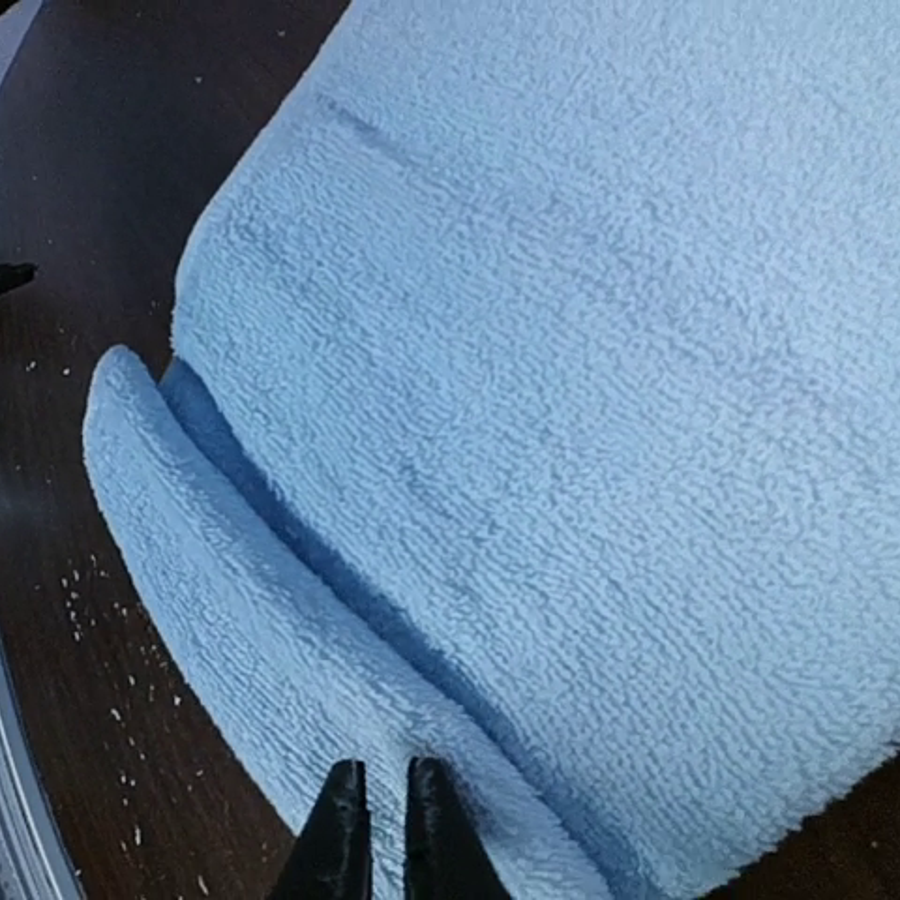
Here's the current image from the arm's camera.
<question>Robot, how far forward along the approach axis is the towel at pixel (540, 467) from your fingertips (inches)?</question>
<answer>1.0</answer>
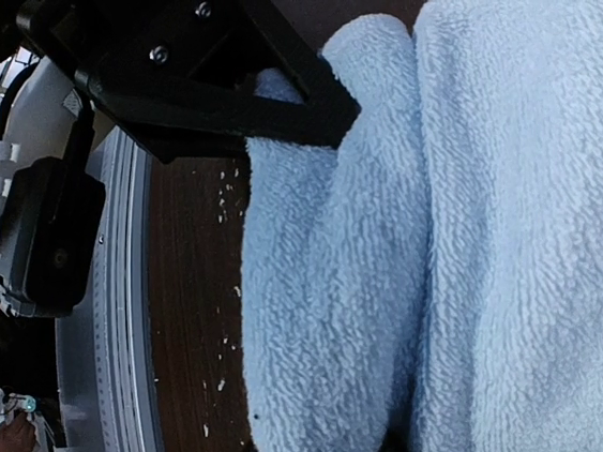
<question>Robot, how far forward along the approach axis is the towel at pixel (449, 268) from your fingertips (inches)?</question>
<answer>0.4</answer>
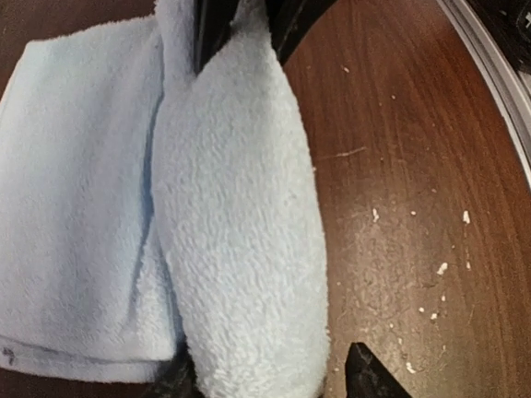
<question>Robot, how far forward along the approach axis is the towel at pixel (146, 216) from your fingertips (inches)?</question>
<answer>1.3</answer>
